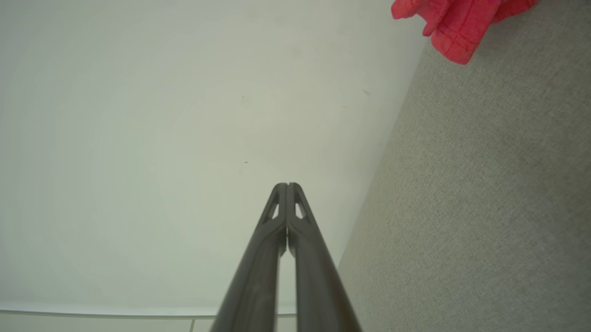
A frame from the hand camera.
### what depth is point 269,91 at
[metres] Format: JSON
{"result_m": 0.430}

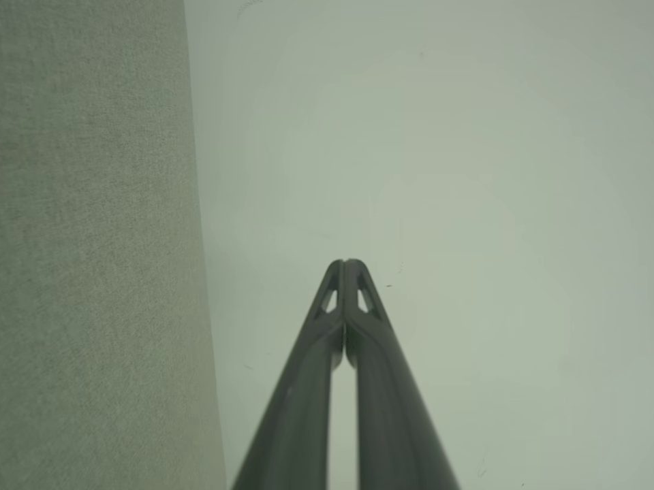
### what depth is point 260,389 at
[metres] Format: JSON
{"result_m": 0.654}

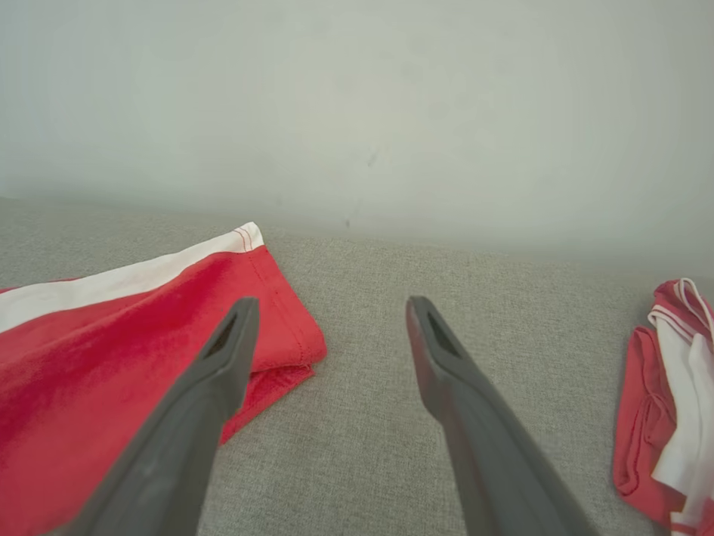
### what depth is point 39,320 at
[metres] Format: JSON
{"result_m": 0.213}

